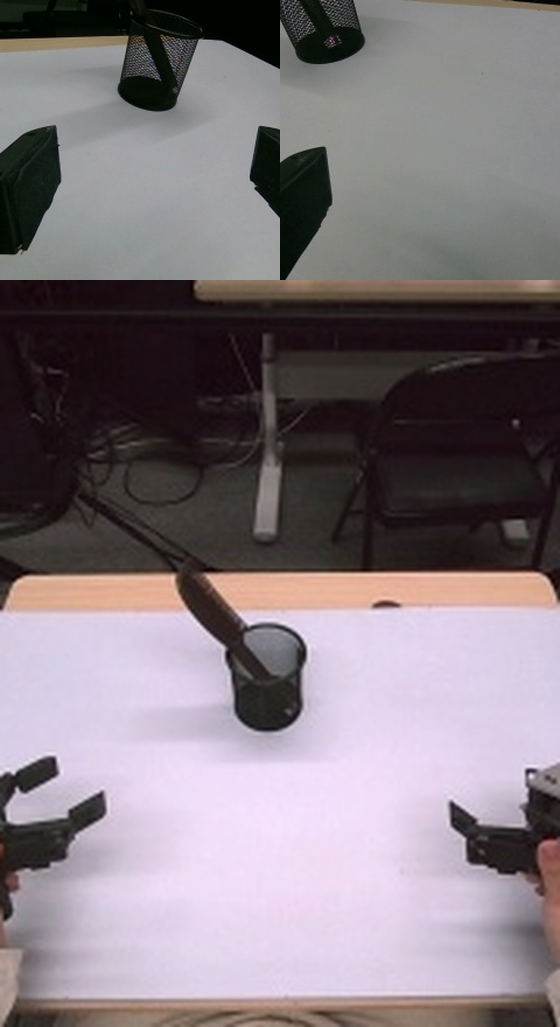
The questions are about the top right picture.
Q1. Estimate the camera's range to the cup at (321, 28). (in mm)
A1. approx. 265 millimeters

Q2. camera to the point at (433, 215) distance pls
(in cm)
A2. approx. 15.4 centimeters

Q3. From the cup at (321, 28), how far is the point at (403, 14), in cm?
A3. approx. 14.3 centimeters

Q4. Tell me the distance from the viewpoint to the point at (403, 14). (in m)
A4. approx. 0.366 meters

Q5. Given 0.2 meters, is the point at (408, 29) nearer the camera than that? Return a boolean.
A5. false

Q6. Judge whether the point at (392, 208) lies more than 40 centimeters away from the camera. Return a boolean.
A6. false

